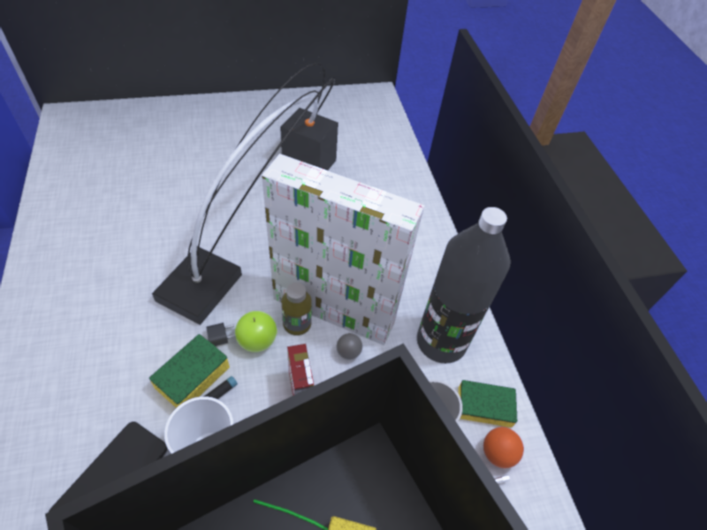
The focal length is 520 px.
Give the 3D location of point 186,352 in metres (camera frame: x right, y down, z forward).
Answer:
(-0.255, 0.135, 0.790)

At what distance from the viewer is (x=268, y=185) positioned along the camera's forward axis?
0.68m

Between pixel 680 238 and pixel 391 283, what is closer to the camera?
pixel 391 283

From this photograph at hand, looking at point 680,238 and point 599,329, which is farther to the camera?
point 680,238

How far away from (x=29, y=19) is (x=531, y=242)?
1.11 m

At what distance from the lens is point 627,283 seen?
0.82 m

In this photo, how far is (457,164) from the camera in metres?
1.39

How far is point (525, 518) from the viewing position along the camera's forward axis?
0.72 m

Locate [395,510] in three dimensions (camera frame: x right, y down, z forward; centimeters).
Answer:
(5.8, 33.7, 70.8)

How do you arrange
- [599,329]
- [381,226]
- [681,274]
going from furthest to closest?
[681,274] > [599,329] > [381,226]

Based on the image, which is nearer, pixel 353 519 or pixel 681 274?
pixel 353 519

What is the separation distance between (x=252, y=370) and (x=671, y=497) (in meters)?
0.66

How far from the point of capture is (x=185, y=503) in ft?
2.02

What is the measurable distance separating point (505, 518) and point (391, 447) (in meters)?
0.27

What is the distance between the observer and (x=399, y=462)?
0.75 meters

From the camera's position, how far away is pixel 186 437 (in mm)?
716

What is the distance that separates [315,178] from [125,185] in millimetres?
556

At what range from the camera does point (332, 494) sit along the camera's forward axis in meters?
0.71

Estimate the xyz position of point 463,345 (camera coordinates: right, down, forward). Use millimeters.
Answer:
(173, 127, 811)

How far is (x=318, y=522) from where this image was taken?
69.2 cm

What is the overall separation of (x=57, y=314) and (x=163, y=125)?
1.662 ft

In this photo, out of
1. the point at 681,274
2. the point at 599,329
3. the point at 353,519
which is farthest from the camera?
the point at 681,274

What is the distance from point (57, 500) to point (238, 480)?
25.1cm
